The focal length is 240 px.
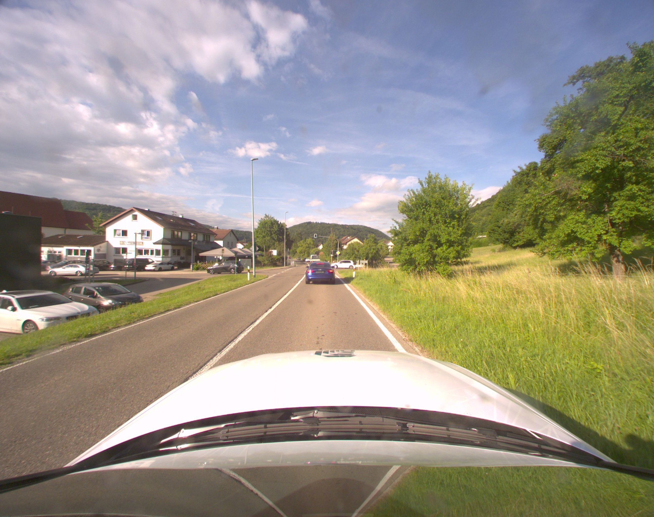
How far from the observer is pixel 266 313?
6887mm

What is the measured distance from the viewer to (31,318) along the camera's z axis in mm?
8969

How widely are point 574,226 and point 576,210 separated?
182 centimetres

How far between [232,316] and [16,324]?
912cm

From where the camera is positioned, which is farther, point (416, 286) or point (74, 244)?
point (74, 244)

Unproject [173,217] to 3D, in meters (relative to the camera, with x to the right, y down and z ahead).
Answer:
(-32.25, -8.01, 49.84)

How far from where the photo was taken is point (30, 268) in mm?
17707

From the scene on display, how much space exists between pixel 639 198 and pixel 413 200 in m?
9.59

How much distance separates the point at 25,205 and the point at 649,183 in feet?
280

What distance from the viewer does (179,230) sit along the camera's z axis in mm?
44811

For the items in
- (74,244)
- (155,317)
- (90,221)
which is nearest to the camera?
(155,317)

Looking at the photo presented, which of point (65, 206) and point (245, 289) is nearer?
point (245, 289)

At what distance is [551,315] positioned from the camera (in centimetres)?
571

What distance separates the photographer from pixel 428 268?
1404 centimetres

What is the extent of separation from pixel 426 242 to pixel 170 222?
4755 cm

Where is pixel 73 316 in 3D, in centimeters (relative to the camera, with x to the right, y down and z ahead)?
(-988, 226, 935)

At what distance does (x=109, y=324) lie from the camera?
5850mm

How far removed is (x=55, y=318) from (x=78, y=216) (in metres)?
71.1

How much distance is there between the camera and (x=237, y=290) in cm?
1227

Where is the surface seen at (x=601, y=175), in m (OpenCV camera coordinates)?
(10.98, -3.27, 9.94)

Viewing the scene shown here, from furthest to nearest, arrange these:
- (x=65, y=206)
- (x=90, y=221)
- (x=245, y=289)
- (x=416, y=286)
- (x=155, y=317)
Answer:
(x=90, y=221), (x=65, y=206), (x=245, y=289), (x=416, y=286), (x=155, y=317)

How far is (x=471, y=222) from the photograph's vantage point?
45.2 ft

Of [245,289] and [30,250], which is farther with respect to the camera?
[30,250]
